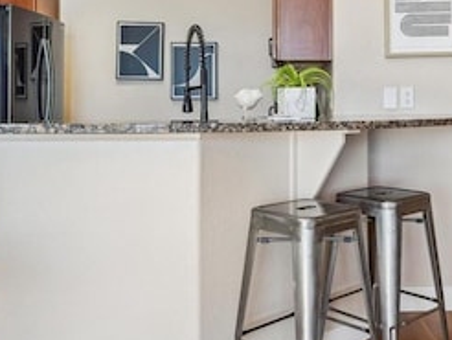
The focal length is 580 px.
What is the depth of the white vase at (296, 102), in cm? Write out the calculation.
Endpoints: (276, 104), (317, 104)
Actual size ≈ 18.6 cm
Size in pixels = 317 − 276 = 41 px
Distance = focal length × actual size / size in pixels = 580 × 18.6 / 41 = 263.1 cm
